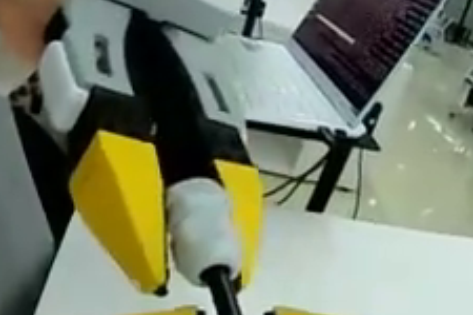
Query: Can the hand, opened 0.9 cm, get around the gland at [198, 227]?
Result: No
Query: How much distance separates the camera from the gland at [198, 227], in centimeters? Number only.
Result: 12.0
